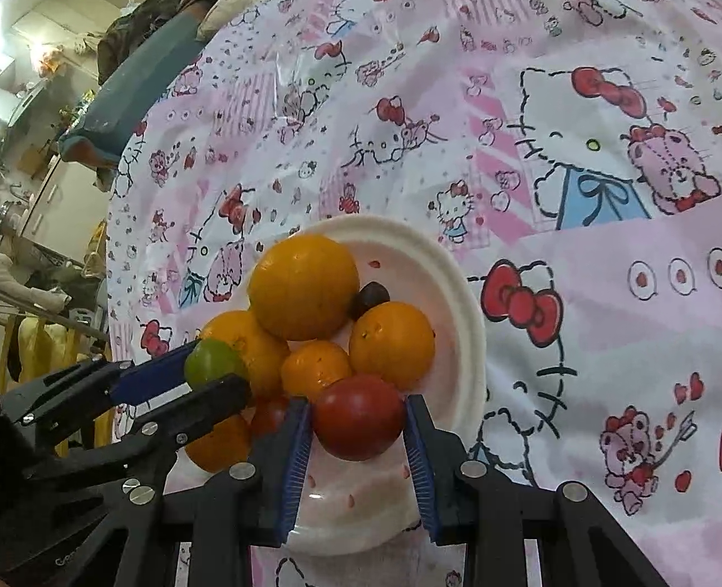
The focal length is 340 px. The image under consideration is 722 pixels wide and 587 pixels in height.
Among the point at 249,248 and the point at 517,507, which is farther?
the point at 249,248

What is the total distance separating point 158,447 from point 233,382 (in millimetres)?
45

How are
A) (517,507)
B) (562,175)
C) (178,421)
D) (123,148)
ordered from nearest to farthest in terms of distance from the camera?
(517,507) < (178,421) < (562,175) < (123,148)

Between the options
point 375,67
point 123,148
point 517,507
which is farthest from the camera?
point 123,148

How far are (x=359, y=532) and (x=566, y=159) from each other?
8.68 inches

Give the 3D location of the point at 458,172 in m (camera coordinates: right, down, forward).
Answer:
(0.059, -0.074, 0.193)

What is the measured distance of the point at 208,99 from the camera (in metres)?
0.394

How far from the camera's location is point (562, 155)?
6.22 inches

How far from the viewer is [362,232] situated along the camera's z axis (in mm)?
204

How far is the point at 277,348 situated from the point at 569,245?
0.169 metres

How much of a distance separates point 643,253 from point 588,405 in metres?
0.073

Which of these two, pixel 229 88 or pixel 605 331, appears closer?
pixel 605 331

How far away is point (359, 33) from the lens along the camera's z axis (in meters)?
0.289

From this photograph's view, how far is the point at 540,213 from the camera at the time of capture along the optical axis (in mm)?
155

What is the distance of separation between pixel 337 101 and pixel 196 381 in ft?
0.847

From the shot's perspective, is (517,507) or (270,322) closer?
(517,507)

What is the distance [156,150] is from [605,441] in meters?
0.546

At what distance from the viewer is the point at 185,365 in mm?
149

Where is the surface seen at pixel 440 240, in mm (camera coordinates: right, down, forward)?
(43, -30, 185)

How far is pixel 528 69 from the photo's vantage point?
19.0 centimetres

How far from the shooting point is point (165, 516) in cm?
5.9

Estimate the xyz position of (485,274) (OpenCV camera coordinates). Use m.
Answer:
(0.061, -0.010, 0.162)

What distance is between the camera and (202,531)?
5.2 cm
